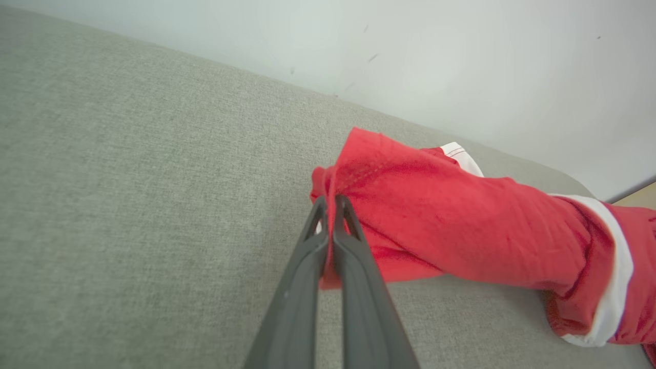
> Point to the red cloth, then give the depth in mm.
(x=451, y=226), 120 mm
> What is the Euclidean distance between the spot at pixel (x=232, y=38) and the spot at pixel (x=336, y=115)?
231 mm.
